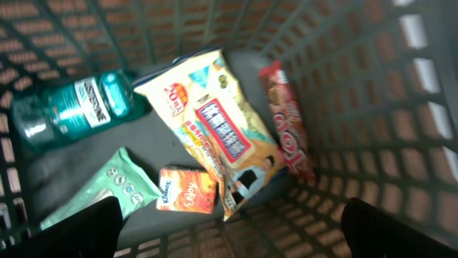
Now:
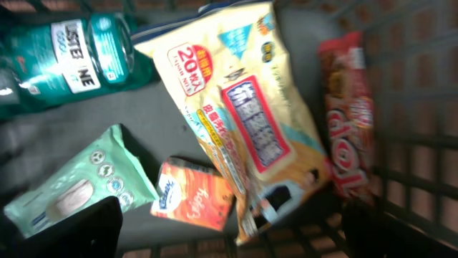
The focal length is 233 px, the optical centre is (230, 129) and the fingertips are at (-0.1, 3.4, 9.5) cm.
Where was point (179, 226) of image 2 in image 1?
[179, 216]
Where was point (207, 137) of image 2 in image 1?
[190, 141]
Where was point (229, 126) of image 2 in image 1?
[204, 133]
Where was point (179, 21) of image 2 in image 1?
[161, 69]
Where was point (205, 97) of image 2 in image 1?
[185, 116]
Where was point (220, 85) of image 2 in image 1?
[194, 107]
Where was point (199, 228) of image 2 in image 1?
[194, 215]
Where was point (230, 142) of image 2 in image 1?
[206, 143]
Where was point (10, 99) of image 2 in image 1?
[48, 137]
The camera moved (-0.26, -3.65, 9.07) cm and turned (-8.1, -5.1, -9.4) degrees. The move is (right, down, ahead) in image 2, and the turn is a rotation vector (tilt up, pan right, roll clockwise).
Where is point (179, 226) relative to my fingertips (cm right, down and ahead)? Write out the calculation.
Match in image 1: (179, 216)
Lens distortion: small
Corrected for the turn = (179, 216) rotated by (8.1, 5.1, 9.4) degrees = (192, 172)
Disparity in y = 172 − 226 = -54 px
Pixels from centre = 172 − 129 = 43 px
Depth = (focal length × move down − pixels from centre × move ahead) / disparity = (233 × (-3.65) − 43 × 9.07) / (-54) = (-850.45 − 390.01) / (-54) = -1240.46 / (-54) = 23.0 cm
Right of the camera = (x − centre x) × depth / focal length = (179 − 230) × 23.0 / 233 = -5.0 cm
Down from the camera = (y − centre y) × depth / focal length = (226 − 129) × 23.0 / 233 = 9.6 cm
From the fingertips = (right, down, depth) − fingertips = (-5.0, 9.6, 23.0) − (-0.1, 3.4, 9.5) = (-4.9, 6.2, 13.5) cm
Is that point where the fingertips would close? no
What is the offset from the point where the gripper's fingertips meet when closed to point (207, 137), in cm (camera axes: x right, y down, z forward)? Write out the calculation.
Match in image 1: (190, 141)
Lens distortion: small
Corrected for the turn = (190, 141) rotated by (8.1, 5.1, 9.4) degrees = (212, 103)
Disparity in y = 103 − 137 = -34 px
Pixels from centre = 103 − 129 = -26 px
Depth = (focal length × move down − pixels from centre × move ahead) / disparity = (233 × (-3.65) − (-26) × 9.07) / (-34) = (-850.45 − (-235.82)) / (-34) = -614.63 / (-34) = 18.1 cm
Right of the camera = (x − centre x) × depth / focal length = (207 − 230) × 18.1 / 233 = -1.8 cm
Down from the camera = (y − centre y) × depth / focal length = (137 − 129) × 18.1 / 233 = 0.6 cm
From the fingertips = (right, down, depth) − fingertips = (-1.8, 0.6, 18.1) − (-0.1, 3.4, 9.5) = (-1.7, -2.8, 8.6) cm
Is that point where the fingertips would close? no
